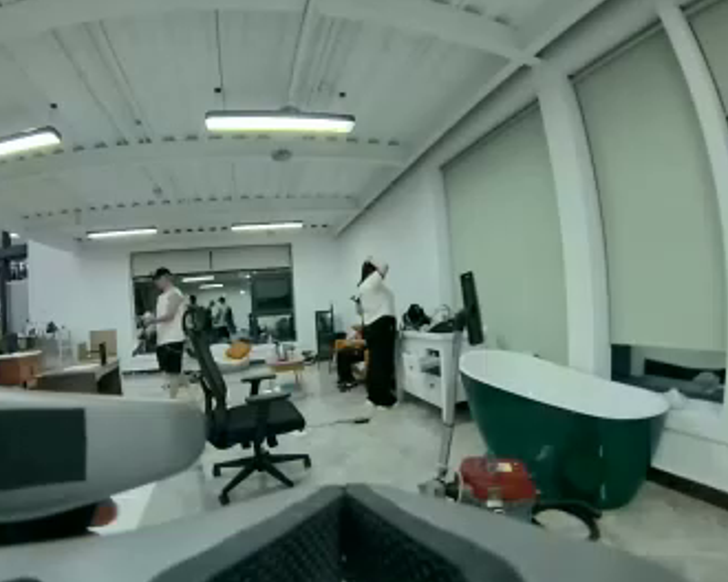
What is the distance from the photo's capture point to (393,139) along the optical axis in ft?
11.64

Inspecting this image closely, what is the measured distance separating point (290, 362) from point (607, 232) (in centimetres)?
341.5

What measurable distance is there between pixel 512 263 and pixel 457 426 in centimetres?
142.5

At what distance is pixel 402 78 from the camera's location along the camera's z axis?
8.151 feet

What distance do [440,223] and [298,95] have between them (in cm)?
188.1

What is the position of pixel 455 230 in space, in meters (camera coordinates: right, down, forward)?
(0.956, -0.639, 3.418)

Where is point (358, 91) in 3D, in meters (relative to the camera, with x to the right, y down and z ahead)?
(-0.036, -1.698, 2.624)

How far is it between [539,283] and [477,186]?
3.801ft

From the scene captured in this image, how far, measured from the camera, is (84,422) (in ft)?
0.23

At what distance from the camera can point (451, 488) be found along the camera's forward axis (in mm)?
1067

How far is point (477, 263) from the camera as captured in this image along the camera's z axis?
122.47 inches

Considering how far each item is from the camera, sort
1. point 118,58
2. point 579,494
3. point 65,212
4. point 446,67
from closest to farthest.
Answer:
point 579,494 → point 118,58 → point 446,67 → point 65,212

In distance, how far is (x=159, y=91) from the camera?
7.096ft

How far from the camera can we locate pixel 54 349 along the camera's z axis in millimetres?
4414

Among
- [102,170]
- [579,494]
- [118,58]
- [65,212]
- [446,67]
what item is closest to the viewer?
[579,494]

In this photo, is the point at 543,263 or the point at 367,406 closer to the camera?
the point at 543,263

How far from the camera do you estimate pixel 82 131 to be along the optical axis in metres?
2.33

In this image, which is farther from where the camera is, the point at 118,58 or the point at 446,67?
the point at 446,67

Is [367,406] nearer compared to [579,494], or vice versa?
[579,494]

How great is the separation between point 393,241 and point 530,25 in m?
3.00

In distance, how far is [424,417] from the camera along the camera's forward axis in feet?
9.29

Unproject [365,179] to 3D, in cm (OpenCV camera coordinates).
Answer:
(2.2, -159.1, 465.1)

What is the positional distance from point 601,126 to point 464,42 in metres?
1.02
